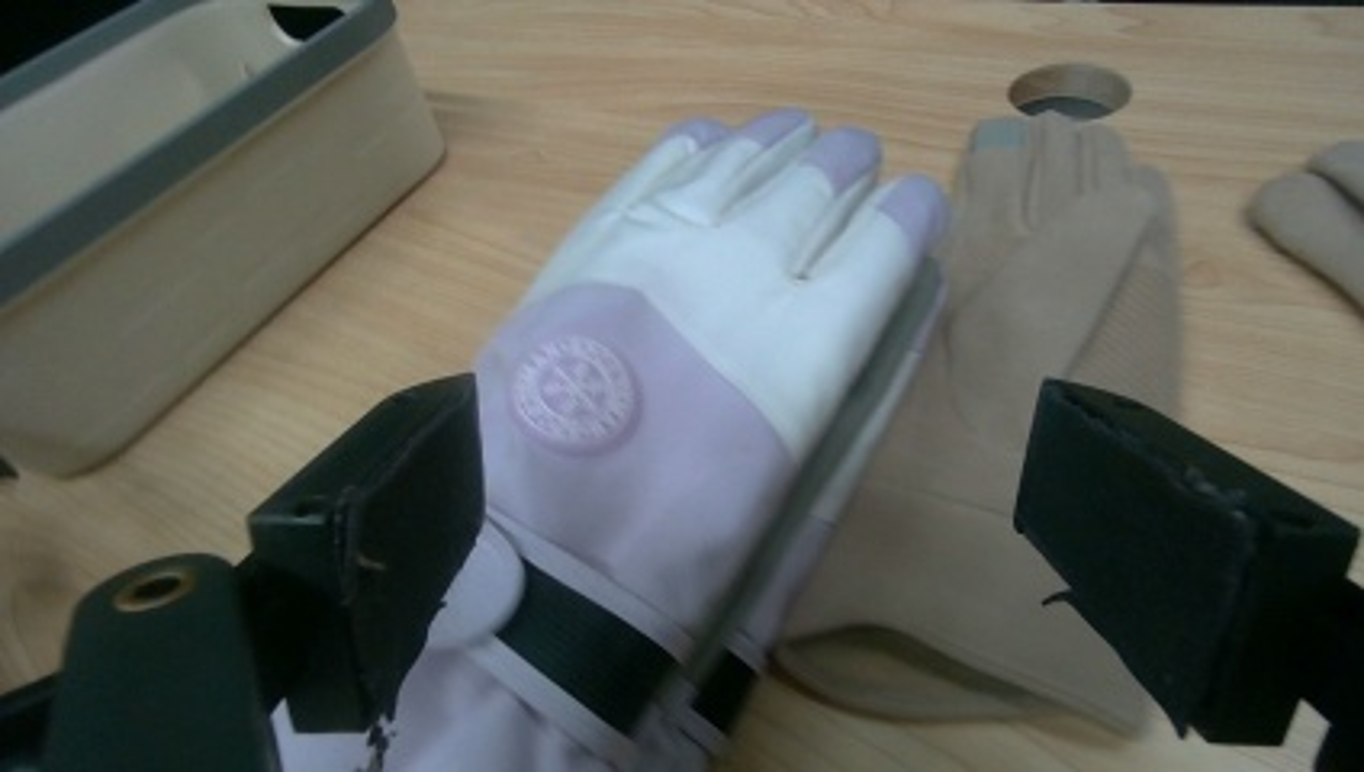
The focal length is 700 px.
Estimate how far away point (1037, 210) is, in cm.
24.9
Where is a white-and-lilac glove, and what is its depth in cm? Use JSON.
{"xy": [670, 361], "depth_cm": 15.9}
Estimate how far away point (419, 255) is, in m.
0.338
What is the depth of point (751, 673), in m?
0.168
